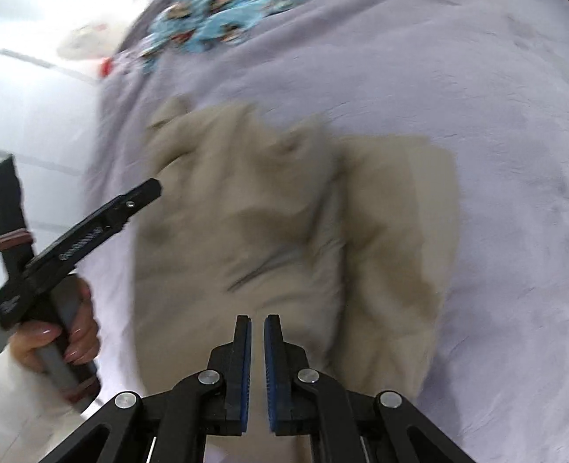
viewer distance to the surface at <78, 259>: 138 millimetres
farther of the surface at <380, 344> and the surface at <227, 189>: the surface at <227, 189>
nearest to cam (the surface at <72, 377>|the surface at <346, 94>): the surface at <72, 377>
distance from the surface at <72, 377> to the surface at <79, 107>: 1915 millimetres
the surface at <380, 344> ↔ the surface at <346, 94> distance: 253 millimetres
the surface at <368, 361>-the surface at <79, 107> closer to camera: the surface at <368, 361>
